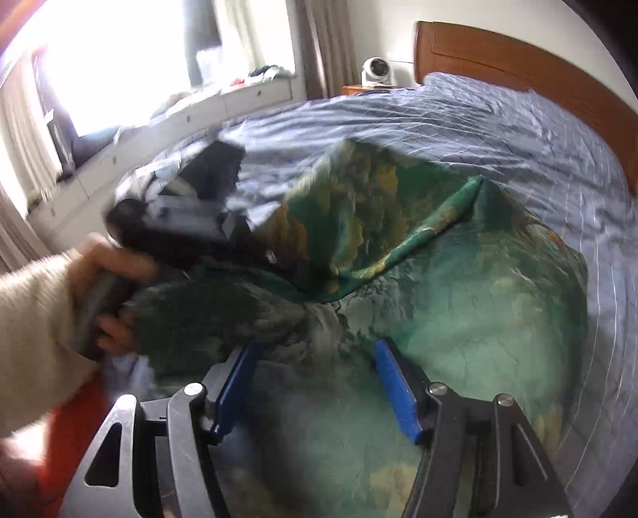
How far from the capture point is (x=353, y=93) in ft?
5.01

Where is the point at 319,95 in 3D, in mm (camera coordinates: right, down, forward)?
(46, -1633, 1786)

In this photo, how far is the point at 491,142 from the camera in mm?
492

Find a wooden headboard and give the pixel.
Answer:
[518, 55]

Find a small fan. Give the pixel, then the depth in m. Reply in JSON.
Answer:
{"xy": [375, 71], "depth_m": 1.443}

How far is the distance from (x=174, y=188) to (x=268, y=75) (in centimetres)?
215.6

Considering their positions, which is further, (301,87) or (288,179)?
(301,87)

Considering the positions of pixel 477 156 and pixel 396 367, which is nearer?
pixel 396 367

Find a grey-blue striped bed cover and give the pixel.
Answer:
(518, 132)

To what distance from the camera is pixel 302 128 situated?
0.53 metres

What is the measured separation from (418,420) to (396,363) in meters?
0.03

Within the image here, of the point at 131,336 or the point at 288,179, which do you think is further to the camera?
the point at 288,179

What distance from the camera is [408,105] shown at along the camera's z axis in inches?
27.04

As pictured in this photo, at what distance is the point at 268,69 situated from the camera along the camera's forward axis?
157.0cm

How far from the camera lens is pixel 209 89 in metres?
1.66

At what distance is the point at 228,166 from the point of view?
0.19 metres

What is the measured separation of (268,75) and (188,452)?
92.03 inches

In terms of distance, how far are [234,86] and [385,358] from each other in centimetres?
226.9

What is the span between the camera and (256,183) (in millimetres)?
383

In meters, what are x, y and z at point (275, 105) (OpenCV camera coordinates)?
(-0.331, -1.454, 1.706)
